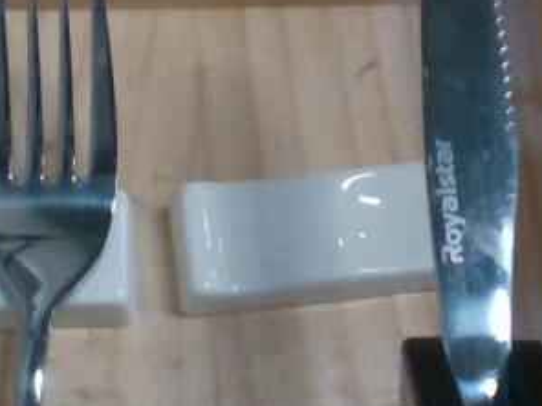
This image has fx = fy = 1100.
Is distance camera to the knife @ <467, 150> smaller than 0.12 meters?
Nope

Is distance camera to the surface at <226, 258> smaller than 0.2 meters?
Nope

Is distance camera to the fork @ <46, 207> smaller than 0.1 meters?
Nope

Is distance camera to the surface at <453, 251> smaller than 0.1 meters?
Nope

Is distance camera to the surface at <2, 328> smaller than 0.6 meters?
Yep

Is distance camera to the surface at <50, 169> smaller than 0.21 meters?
Nope

